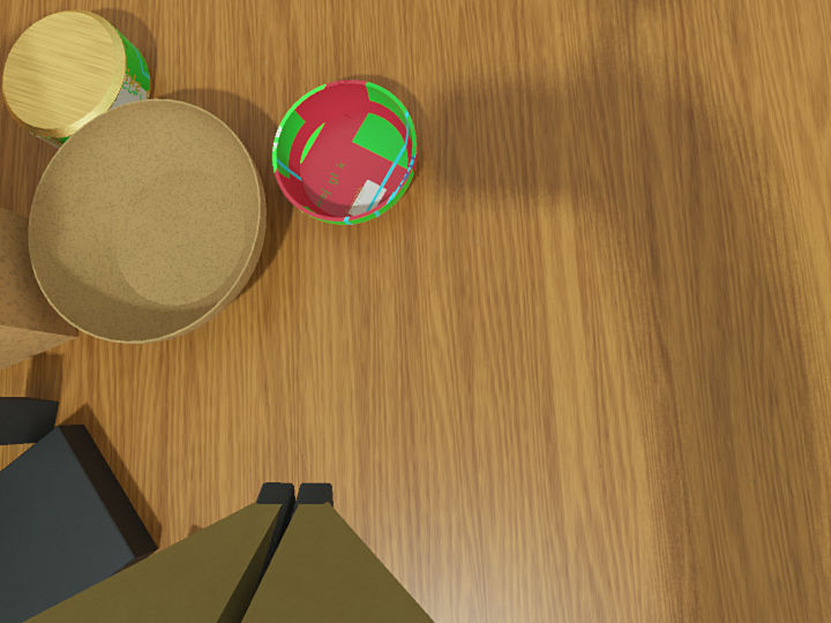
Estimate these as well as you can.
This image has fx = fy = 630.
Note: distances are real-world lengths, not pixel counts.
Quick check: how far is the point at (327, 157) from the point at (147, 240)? 0.126m.
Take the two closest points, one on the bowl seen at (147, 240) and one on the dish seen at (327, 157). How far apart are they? 0.009m.
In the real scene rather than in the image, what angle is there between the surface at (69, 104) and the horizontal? 0°.
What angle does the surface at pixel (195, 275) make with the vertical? 90°.
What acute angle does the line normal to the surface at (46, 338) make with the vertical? 89°.
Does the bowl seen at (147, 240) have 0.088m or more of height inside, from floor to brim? Nope.
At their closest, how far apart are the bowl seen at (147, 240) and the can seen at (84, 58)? 0.009m.
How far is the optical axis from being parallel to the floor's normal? 13°.
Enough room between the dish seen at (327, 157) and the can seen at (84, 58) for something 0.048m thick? Yep.
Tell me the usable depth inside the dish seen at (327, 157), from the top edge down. 0.022m.
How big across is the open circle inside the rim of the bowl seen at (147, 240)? 0.140m.
